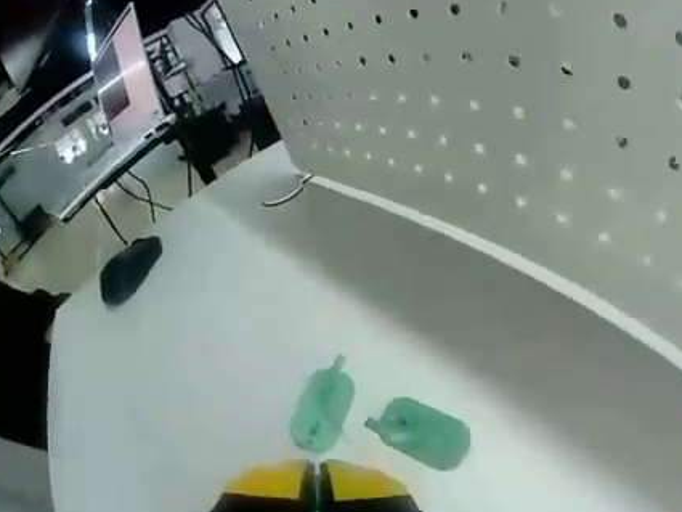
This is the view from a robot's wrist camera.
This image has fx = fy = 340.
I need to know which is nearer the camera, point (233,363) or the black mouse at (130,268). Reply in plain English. Measured from the camera, the closer of point (233,363) and the black mouse at (130,268) is point (233,363).
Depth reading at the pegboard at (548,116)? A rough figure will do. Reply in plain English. The range from the camera to the pegboard at (548,116) is 124 mm.
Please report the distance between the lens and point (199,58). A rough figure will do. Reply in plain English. The scene depth at point (199,58) is 4174 mm.
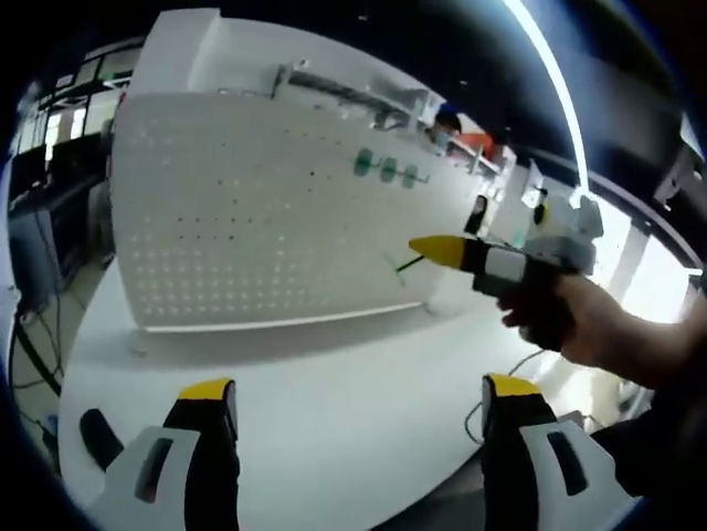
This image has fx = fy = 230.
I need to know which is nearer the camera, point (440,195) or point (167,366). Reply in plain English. Measured from the camera, the closer of point (440,195) and point (167,366) is point (167,366).
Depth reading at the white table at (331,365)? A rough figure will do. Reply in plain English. The range from the camera to the white table at (331,365) is 379 mm.
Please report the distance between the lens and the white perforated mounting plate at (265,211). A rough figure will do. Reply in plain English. The scene depth at the white perforated mounting plate at (265,211) is 302 mm.
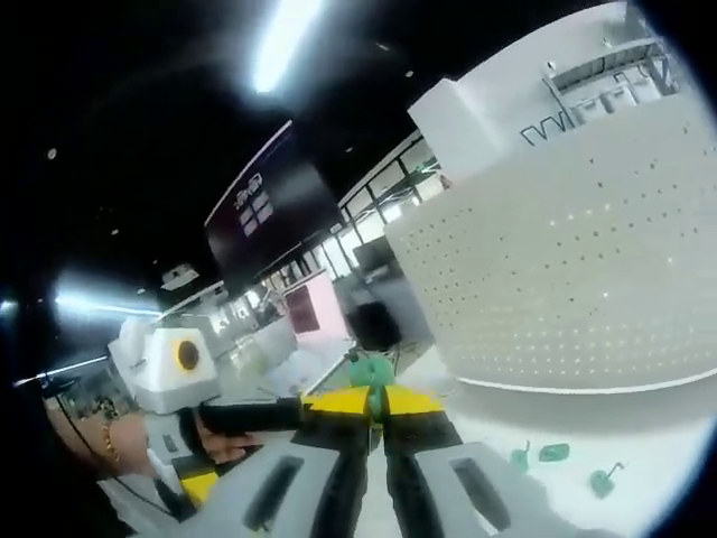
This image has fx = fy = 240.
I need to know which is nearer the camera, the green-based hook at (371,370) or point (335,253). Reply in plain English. Measured from the camera, the closer of the green-based hook at (371,370) and point (335,253) is the green-based hook at (371,370).
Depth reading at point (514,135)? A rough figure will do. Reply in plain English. The range from the camera to point (514,135) is 1888 mm.
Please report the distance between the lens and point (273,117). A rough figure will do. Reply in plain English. The scene depth at point (273,117) is 1927 mm.
